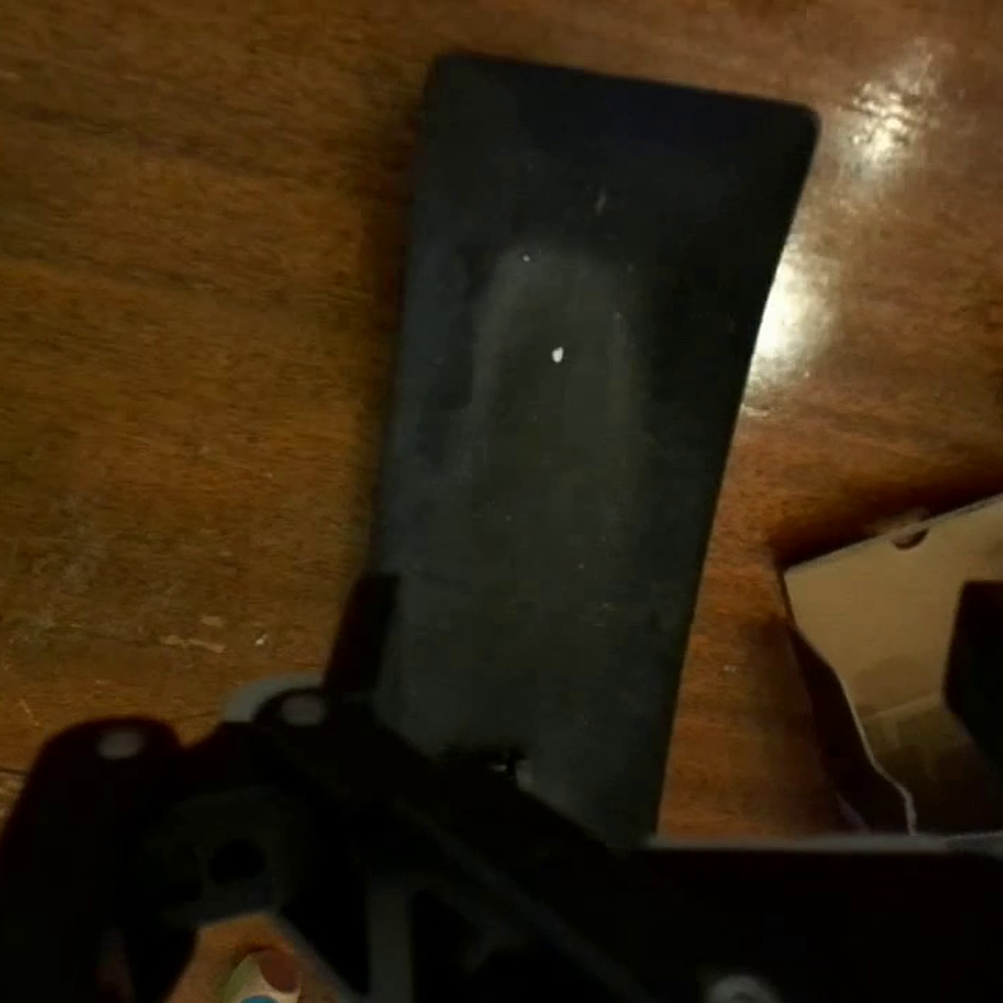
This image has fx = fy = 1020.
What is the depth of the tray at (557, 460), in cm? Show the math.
Actual span: about 10.0 cm
Edge pixels: (393, 401), (722, 478)
Span in pixels = sqrt((722 - 393)^2 + (478 - 401)^2) = 338 px
Distance from the camera = focal length * actual span / span in pixels = 1020 * 10.0 / 338 = 30.2 cm
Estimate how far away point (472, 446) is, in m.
0.296
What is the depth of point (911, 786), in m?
0.347
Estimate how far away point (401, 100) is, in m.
0.280
